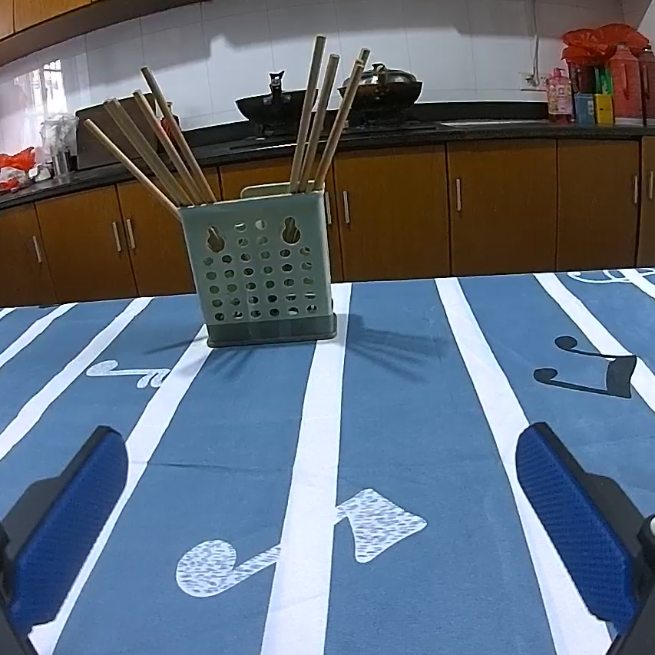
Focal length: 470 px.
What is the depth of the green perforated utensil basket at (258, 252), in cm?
44.3
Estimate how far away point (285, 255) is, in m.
0.43
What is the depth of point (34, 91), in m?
1.91
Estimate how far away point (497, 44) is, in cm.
182.2
